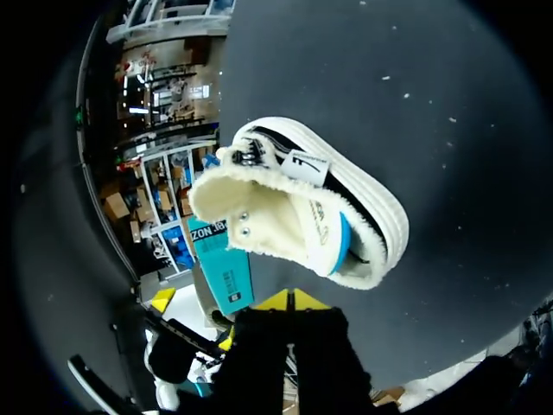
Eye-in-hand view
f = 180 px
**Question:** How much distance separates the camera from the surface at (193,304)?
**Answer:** I'd say 124.2 inches.

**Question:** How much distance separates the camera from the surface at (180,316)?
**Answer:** I'd say 113.9 inches.

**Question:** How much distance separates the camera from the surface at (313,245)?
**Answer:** I'd say 5.9 inches.

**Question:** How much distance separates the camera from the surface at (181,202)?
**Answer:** I'd say 99.8 inches.

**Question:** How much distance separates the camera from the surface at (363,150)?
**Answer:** I'd say 5.5 inches.

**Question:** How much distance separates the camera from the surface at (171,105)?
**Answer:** I'd say 131.9 inches.

